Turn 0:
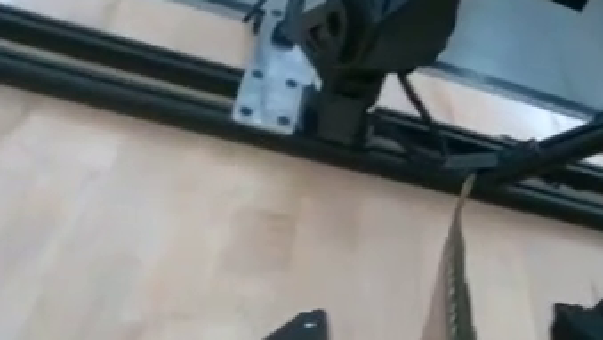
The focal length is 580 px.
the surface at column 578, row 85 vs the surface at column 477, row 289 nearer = The surface at column 477, row 289.
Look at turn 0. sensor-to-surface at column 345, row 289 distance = 394 millimeters.
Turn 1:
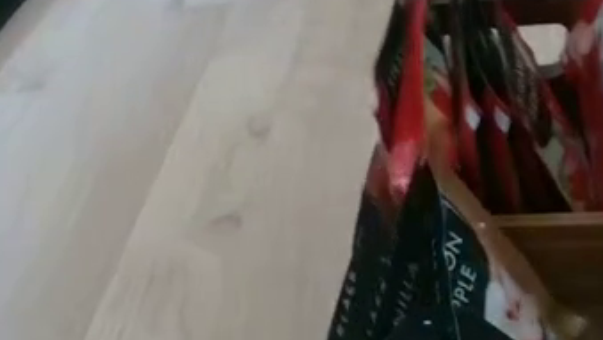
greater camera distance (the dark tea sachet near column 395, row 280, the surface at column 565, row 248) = The surface at column 565, row 248.
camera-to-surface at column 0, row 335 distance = 217 millimeters.
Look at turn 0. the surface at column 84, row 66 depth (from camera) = 496 millimeters.
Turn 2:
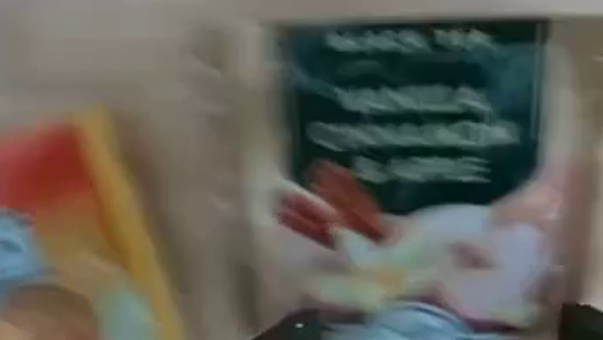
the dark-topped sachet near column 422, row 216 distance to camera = 95 millimeters.
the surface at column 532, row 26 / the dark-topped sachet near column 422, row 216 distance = 35 millimeters.
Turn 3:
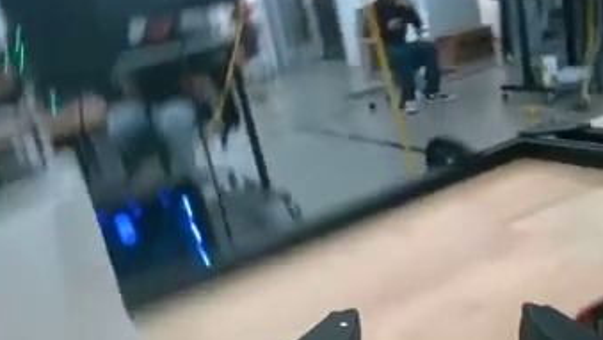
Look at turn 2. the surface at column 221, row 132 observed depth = 98 millimeters.
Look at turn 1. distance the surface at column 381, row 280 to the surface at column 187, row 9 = 278 millimeters.
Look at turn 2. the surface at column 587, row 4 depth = 96 millimeters.
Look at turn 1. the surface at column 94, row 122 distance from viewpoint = 296 millimeters.
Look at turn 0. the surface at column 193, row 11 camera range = 595 millimeters.
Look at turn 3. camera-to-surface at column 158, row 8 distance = 2787 millimeters.
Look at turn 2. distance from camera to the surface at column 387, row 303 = 100 millimeters.
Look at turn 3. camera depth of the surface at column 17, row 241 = 321 millimeters.
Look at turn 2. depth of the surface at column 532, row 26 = 88 millimeters.
